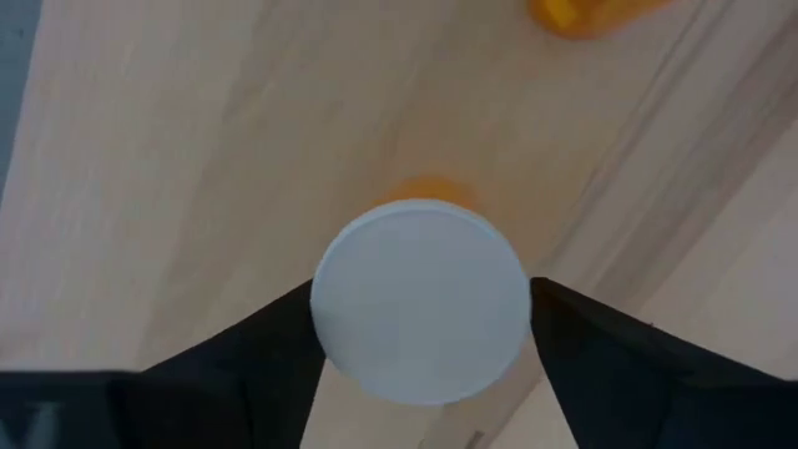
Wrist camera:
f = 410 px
Relative to the jaws, the side-to-side position of the white cap at (422, 299) is 0.6cm left.
Relative to the end effector, the orange bottle at (580, 19) falls on the right.
Going by the hand-eye camera, the hand must shift toward the orange bottle at (580, 19) up.
The white cap at (422, 299) has a depth from the camera of 8.3cm.
